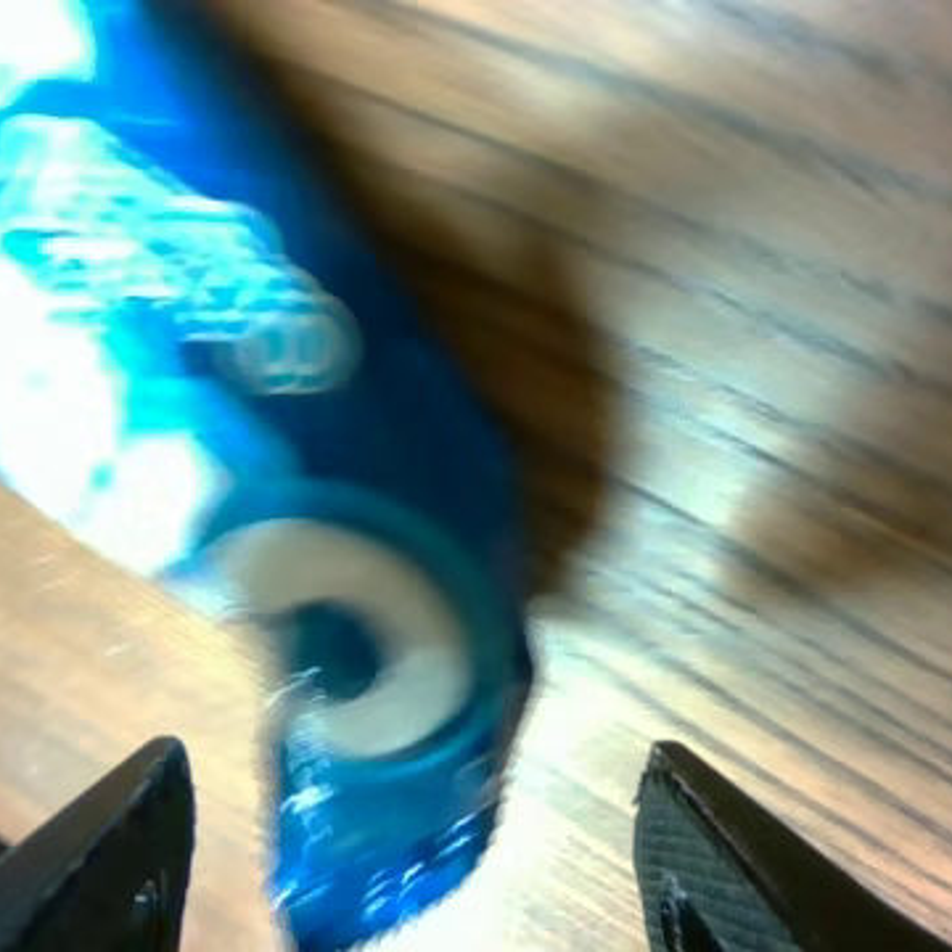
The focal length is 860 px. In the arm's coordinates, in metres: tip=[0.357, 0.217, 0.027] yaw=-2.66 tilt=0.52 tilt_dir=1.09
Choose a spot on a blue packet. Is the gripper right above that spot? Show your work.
Blue packet: at (9, 186)
Spot straight below the gripper: (417, 769)
Offset right in the image ≈ -0.046 m
Offset up in the image ≈ 0.057 m
Image right, in the arm's axes = (cos(yaw), sin(yaw)) = (cos(-2.66), sin(-2.66)) = (-0.886, -0.463)
Image up, in the arm's axes = (-sin(yaw), cos(yaw)) = (0.463, -0.886)
Move = offset right · image right + offset up · image up = -0.046 · (-0.886, -0.463) + 0.057 · (0.463, -0.886) = (0.067, -0.029) m
Goal = tip + move = (0.357, 0.217) + (0.067, -0.029) = (0.424, 0.188) m
Distance to move = √(0.067² + (-0.029)²) = 0.073 m
Lined up (within 0.02 m)? 0.073 ≥ 0.02, so no
